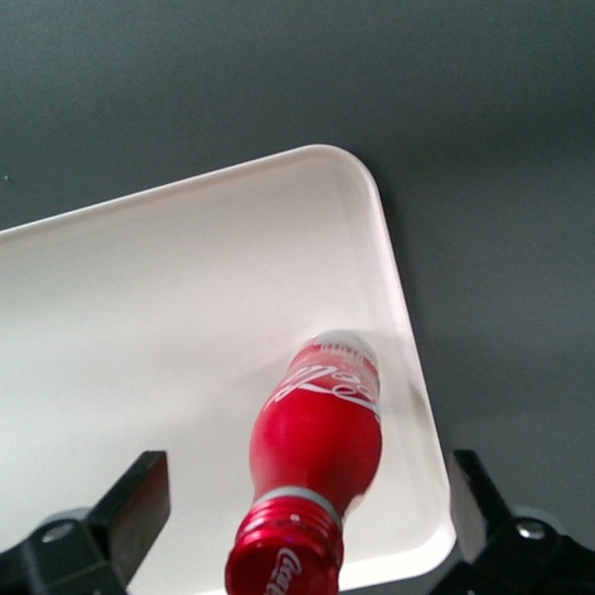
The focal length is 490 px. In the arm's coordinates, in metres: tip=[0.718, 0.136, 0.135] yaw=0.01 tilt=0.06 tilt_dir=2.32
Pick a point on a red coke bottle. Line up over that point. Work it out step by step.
Red coke bottle: pixel (314, 477)
Where the gripper would land: (304, 460)
Gap right in the image ≈ 0.004 m
Gap up in the image ≈ 0.001 m
Image right, in the arm's axes = (cos(yaw), sin(yaw)) = (cos(0.01), sin(0.01)) = (1.000, 0.010)
Image up, in the arm's axes = (-sin(yaw), cos(yaw)) = (-0.010, 1.000)
Move = gap right × image right + gap up × image up = 0.004 × (1.000, 0.010) + 0.001 × (-0.010, 1.000) = (0.004, 0.001) m
Target = tip + move = (0.718, 0.136) + (0.004, 0.001) = (0.722, 0.137) m
Distance to move = √(0.004² + 0.001²) = 0.004 m
Lined up to begin with (within 0.02 m)? 0.004 < 0.02, so yes
